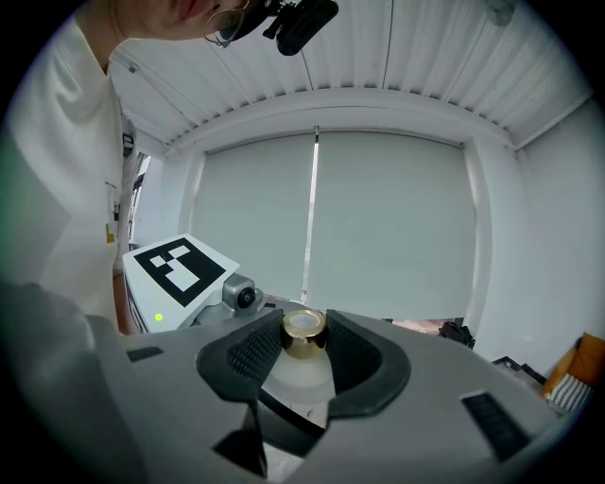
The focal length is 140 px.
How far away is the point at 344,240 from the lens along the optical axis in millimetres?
1284

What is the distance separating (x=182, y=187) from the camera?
1.649m

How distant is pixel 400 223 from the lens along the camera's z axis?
3.814ft

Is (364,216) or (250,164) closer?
(364,216)

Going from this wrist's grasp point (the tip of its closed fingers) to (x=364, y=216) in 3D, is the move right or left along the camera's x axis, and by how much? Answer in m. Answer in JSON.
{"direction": "right", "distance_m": 0.577}

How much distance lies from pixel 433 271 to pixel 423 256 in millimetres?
183

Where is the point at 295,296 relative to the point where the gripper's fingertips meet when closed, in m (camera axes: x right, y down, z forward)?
(-0.065, 0.520, 1.257)

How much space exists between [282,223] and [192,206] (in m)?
1.519

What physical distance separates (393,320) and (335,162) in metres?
1.676

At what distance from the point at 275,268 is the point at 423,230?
150.2cm

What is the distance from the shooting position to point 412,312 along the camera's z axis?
3.508ft

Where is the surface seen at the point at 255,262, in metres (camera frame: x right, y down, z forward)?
(-0.510, 0.254, 1.496)

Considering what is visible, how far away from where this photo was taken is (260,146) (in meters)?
1.598

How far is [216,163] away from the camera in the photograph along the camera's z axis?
1.778 m

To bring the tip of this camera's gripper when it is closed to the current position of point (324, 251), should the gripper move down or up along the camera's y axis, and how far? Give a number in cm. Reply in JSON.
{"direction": "down", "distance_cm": 6.9}

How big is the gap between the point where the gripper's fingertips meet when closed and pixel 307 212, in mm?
1320

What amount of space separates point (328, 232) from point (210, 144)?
2.184 metres

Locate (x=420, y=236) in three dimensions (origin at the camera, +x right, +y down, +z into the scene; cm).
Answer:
(108.9, -2.0, 110.6)

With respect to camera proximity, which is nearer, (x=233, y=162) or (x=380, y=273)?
(x=380, y=273)

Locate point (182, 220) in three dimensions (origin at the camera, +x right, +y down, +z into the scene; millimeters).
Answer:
(-1716, -261, 1689)

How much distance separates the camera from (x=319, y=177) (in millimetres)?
1381

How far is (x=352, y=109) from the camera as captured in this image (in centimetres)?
112.6

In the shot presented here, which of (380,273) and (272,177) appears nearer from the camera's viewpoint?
(380,273)

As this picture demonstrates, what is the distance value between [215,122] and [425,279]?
3.145 meters

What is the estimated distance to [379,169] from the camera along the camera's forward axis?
1.235 metres
